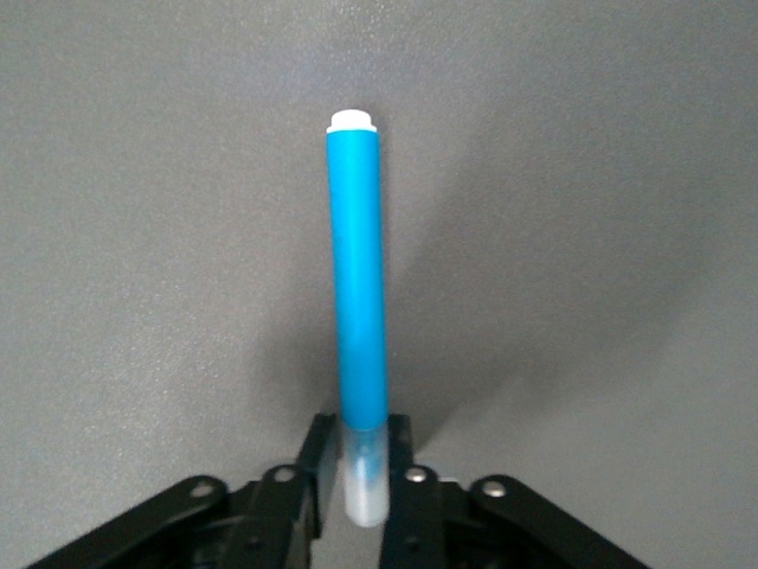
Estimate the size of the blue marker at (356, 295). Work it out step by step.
Actual size ~ 13.1 cm
Endpoints: (351, 109), (364, 525)
Size in pixels = sqrt((364 - 351)**2 + (525 - 109)**2) = 416 px
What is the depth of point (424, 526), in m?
0.091
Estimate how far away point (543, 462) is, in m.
0.166
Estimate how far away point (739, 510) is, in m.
0.176
